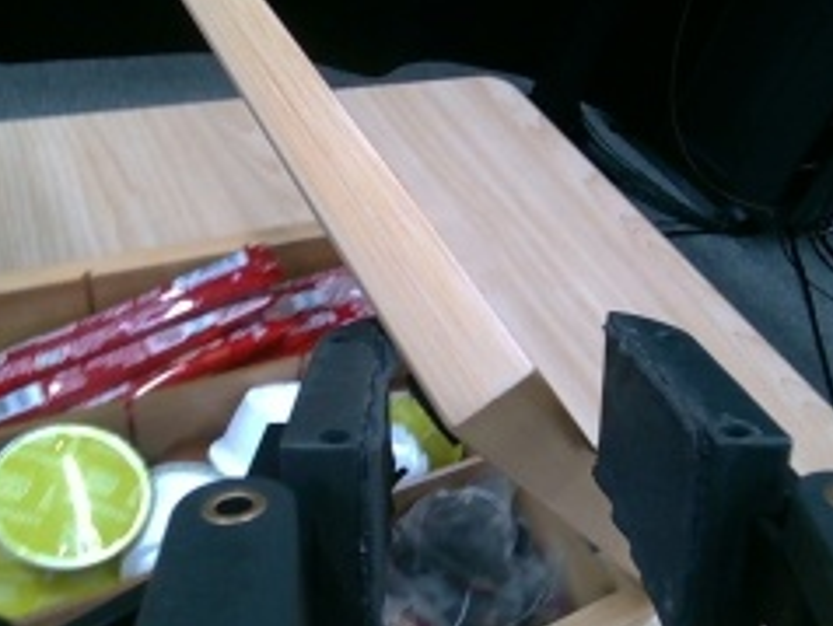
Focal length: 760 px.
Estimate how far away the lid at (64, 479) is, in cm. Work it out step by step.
Real size: about 5.0 cm
Edge pixels: (64, 424), (64, 568)
Size in pixels = 568 - 424 = 144 px
Distance = focal length * real size / size in pixels = 760 * 5.0 / 144 = 26.4 cm
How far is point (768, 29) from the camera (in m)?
1.447
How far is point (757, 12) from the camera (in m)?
1.442
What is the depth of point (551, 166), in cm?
59.1
